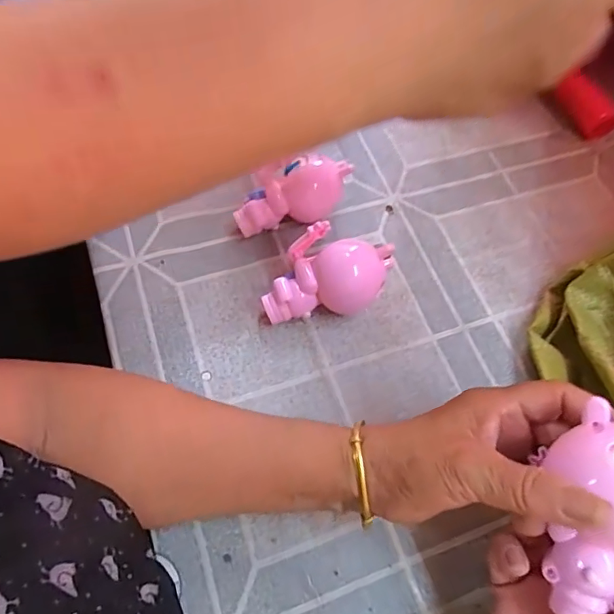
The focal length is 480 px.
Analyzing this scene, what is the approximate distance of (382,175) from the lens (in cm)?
44.1

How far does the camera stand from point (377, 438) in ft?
0.88

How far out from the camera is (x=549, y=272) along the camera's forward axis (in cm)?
40.5

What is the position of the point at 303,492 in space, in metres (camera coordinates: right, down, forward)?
(-0.002, 0.104, 0.272)

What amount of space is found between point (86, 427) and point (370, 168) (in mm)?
314

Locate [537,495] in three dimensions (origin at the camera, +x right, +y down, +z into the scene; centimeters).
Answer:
(10.3, 8.4, 21.5)

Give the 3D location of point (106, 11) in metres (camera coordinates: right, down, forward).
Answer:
(-0.050, -0.074, 0.122)

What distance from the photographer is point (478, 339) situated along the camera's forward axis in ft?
1.25

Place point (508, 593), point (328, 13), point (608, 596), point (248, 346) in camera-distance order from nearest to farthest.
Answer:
1. point (328, 13)
2. point (608, 596)
3. point (508, 593)
4. point (248, 346)

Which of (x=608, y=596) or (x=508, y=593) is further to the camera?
(x=508, y=593)

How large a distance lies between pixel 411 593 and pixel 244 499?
0.12 metres

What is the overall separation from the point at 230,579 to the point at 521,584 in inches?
6.60

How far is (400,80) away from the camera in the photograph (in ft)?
0.46

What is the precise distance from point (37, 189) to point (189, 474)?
7.41 inches

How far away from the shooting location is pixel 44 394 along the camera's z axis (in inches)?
11.25

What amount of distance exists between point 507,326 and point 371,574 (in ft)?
0.69

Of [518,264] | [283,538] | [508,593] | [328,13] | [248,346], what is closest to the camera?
[328,13]

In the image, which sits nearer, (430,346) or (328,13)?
(328,13)

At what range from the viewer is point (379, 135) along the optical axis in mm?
471

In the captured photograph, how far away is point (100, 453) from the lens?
0.28 m

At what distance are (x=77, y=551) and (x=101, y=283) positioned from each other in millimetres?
231

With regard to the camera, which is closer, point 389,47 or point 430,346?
point 389,47

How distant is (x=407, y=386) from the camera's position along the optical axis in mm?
361
